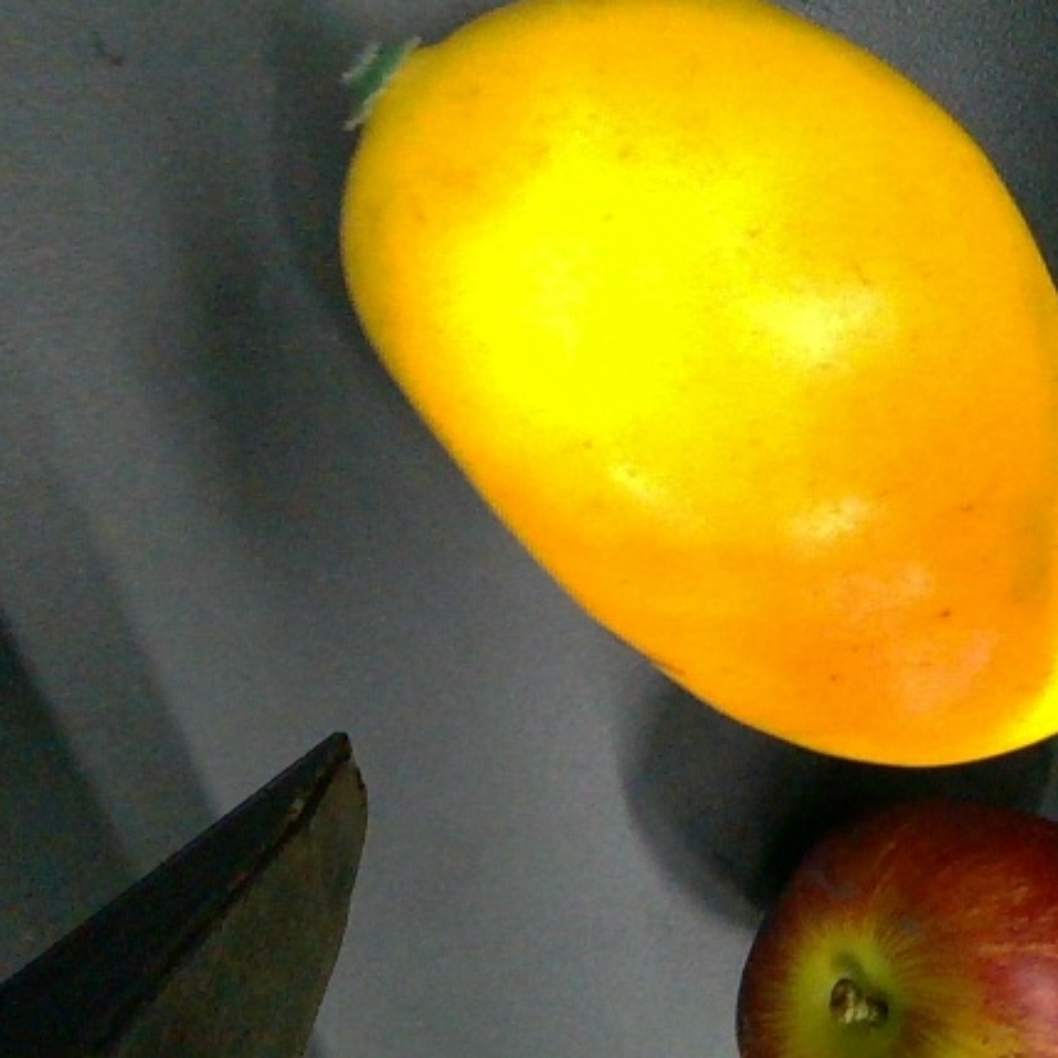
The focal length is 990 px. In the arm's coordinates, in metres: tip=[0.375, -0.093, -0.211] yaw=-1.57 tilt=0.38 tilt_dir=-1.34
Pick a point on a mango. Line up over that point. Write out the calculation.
Mango: pixel (738, 353)
Going straight down, the gripper lands at: (708, 713)
Gap right in the image ≈ -0.002 m
Gap up in the image ≈ 0.042 m
Image right, in the arm's axes = (cos(yaw), sin(yaw)) = (cos(-1.57), sin(-1.57)) = (0.001, -1.000)
Image up, in the arm's axes = (-sin(yaw), cos(yaw)) = (1.000, 0.001)
Move = gap right * image right + gap up * image up = -0.002 * (0.001, -1.000) + 0.042 * (1.000, 0.001) = (0.042, 0.002) m
New position = tip + move = (0.375, -0.093) + (0.042, 0.002) = (0.417, -0.091) m
Length of the move = sqrt(0.042^2 + 0.002^2) = 0.042 m
Lined up already (within 0.02 m)? 0.042 >= 0.02, so no
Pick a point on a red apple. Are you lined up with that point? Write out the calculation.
Red apple: pixel (972, 972)
Going straight down, the gripper lands at: (708, 713)
Gap right in the image ≈ 0.039 m
Gap up in the image ≈ -0.047 m
Image right, in the arm's axes = (cos(yaw), sin(yaw)) = (cos(-1.57), sin(-1.57)) = (0.001, -1.000)
Image up, in the arm's axes = (-sin(yaw), cos(yaw)) = (1.000, 0.001)
Move = gap right * image right + gap up * image up = 0.039 * (0.001, -1.000) + (-0.047) * (1.000, 0.001) = (-0.047, -0.039) m
New position = tip + move = (0.375, -0.093) + (-0.047, -0.039) = (0.328, -0.132) m
Length of the move = sqrt((-0.047)^2 + (-0.039)^2) = 0.061 m
Lined up (within 0.02 m)? 0.061 >= 0.02, so no
